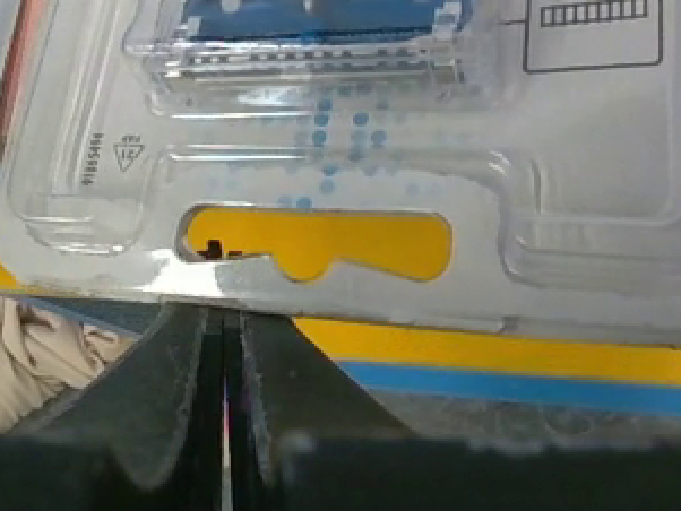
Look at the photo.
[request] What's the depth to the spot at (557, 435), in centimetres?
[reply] 49.7
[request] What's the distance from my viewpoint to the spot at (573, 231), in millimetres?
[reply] 100
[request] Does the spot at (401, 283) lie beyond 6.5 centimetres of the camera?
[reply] Yes.
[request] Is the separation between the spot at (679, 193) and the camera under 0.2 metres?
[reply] Yes.
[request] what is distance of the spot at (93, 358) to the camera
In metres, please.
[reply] 0.542
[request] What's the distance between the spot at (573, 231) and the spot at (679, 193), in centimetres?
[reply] 1.1
